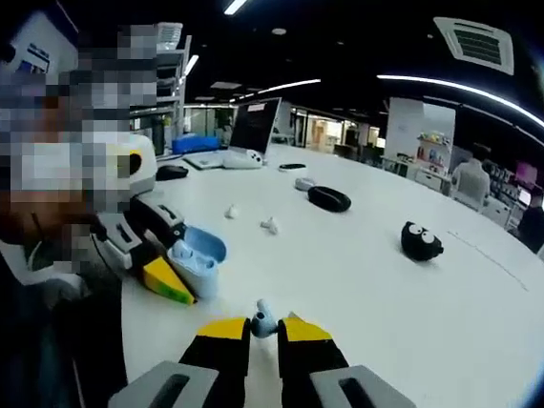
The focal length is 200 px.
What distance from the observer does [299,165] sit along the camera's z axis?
0.694 m

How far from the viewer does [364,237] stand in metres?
0.277

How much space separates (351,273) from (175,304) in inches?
7.12

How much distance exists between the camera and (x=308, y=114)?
5546 mm

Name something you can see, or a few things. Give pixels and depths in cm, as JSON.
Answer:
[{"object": "pale blue earbud", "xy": [263, 319], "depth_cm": 10.8}, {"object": "case", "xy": [196, 261], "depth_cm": 14.5}]

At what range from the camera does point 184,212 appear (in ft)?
1.025

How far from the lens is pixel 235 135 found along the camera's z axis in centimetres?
92.2

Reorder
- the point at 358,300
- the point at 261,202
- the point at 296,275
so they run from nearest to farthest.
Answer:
the point at 358,300
the point at 296,275
the point at 261,202

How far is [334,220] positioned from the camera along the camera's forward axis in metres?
0.323

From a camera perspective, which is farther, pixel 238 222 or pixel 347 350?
pixel 238 222

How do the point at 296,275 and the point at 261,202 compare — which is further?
the point at 261,202

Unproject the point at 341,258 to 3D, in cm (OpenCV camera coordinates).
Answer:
(8.3, 6.4, 22.4)

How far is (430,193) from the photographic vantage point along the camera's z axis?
27.01 inches

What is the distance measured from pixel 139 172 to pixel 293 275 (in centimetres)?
18.9

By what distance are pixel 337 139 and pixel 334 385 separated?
20.214 feet

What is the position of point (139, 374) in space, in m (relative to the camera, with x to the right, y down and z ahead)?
(-0.088, 0.110, 0.074)

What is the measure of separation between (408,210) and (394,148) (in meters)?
4.922

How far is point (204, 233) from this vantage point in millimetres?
159
